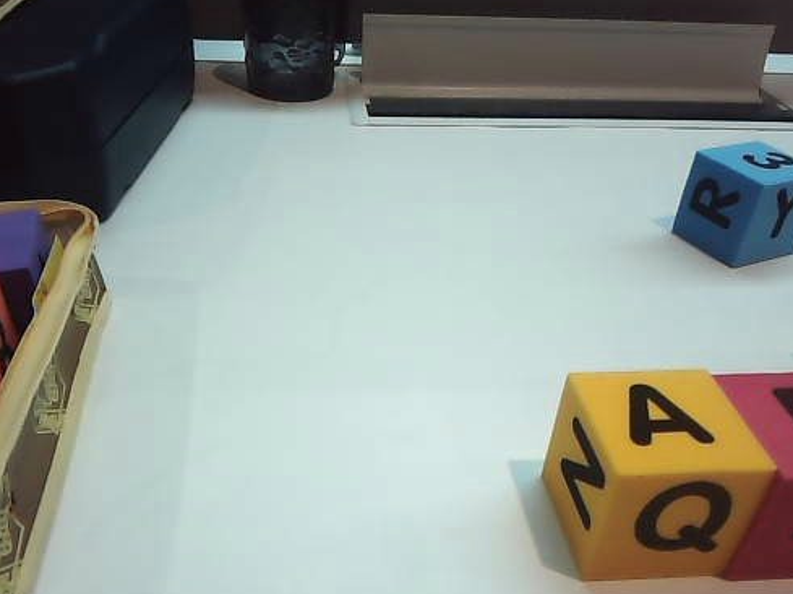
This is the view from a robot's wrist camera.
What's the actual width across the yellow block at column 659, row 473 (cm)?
7.8 centimetres

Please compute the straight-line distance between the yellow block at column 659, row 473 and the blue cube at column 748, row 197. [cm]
25.0 centimetres

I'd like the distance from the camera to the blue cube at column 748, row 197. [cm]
40.0 centimetres

